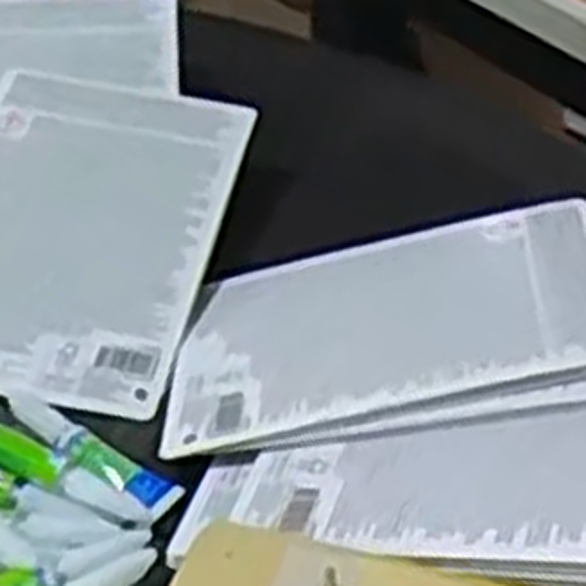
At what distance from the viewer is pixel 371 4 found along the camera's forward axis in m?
0.939

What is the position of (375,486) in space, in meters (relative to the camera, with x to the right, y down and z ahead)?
(0.028, 0.065, 0.461)

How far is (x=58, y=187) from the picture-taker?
1.984 ft

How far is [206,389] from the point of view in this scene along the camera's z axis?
0.520 metres

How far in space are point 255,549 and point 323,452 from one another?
0.203 feet

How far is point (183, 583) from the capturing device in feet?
1.393

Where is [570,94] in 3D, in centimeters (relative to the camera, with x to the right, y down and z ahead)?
(16.0, -11.4, 79.4)

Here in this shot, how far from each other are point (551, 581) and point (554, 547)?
0.036 ft

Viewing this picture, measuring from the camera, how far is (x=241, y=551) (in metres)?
0.430

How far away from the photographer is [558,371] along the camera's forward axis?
18.49 inches

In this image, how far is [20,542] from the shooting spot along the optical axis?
464 mm

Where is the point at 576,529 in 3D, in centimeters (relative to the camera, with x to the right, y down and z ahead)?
(8.7, 7.3, 41.7)

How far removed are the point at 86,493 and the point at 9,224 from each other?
15.3 centimetres

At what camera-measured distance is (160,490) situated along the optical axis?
0.492m

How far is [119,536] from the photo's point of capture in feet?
1.549

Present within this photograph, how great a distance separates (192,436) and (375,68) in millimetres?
292

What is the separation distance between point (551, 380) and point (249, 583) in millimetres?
127
